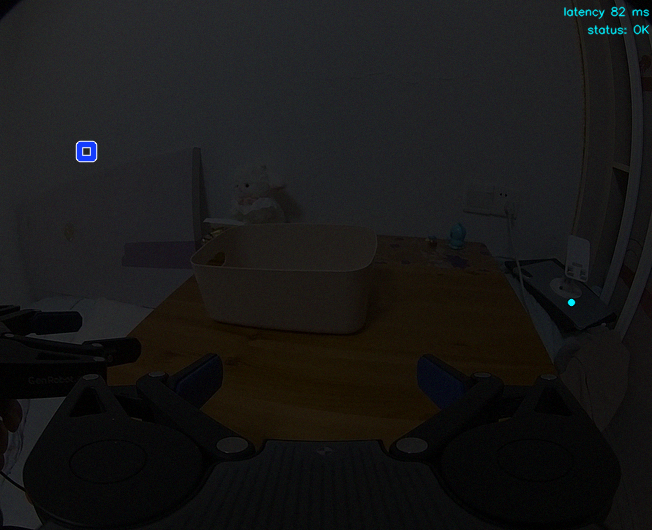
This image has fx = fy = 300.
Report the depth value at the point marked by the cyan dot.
58.1 centimetres.

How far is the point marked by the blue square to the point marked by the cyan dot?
177.2 centimetres.

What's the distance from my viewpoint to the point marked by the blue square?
90.0 centimetres.

